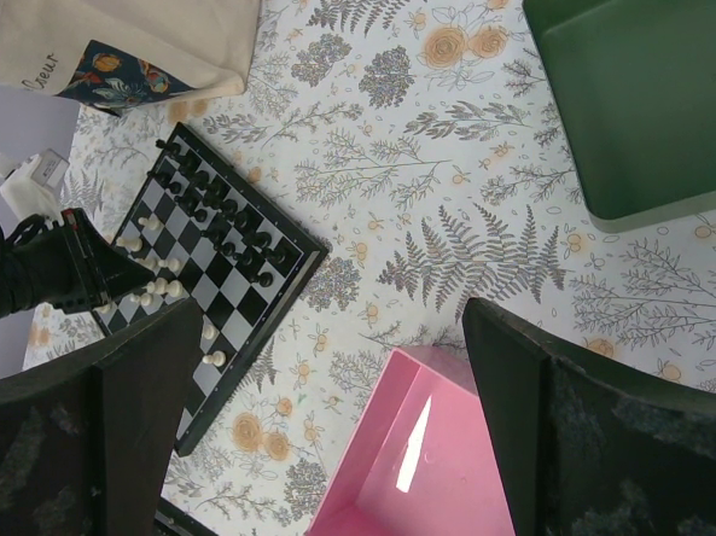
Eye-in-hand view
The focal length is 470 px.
To get the tiny black chessmen at pixel column 221, row 246 over to the green tray at pixel column 623, row 25, would it have to go right or left in the image?
Right.
Does the white pawn at pixel column 217, row 360 have to shift right or left so it's in the horizontal middle of the photo?
Right.
In the image, to move the green tray at pixel column 623, row 25 to the white pawn at pixel column 217, row 360, is the direction down or up?
Down.
which way does the green tray at pixel column 623, row 25 move in the image to get to the tiny black chessmen at pixel column 221, row 246, up or down?
Down.
Can you tell me whether moving the gripper 60 cm forward would leave its fingertips short of the tiny black chessmen at pixel column 221, row 246? (yes/no)
No.
